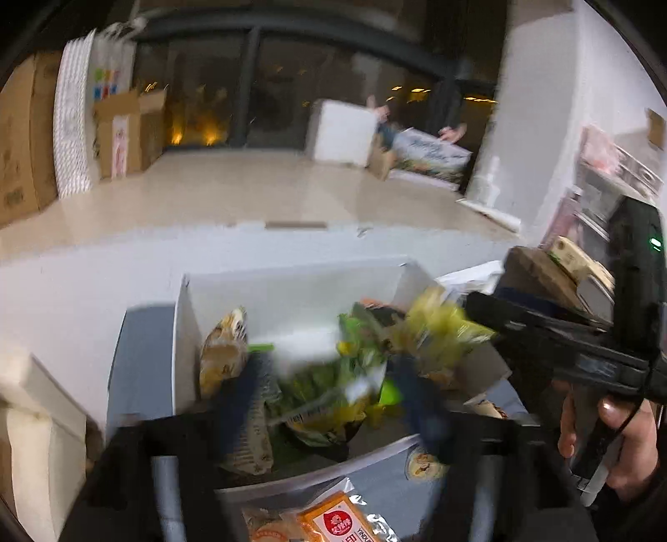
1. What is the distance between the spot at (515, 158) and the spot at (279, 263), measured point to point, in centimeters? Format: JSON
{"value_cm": 73.5}
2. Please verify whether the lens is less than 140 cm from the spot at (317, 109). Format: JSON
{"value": true}
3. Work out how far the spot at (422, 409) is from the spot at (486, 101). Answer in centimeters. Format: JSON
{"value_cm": 103.5}
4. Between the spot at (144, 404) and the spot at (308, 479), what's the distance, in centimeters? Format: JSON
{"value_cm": 22.3}
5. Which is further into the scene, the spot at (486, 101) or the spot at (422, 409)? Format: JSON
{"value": "spot at (486, 101)"}
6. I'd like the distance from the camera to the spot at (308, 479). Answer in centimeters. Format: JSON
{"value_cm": 12.5}
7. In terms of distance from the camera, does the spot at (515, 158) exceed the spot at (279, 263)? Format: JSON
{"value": true}
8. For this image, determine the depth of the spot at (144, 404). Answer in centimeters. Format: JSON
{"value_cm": 21.9}
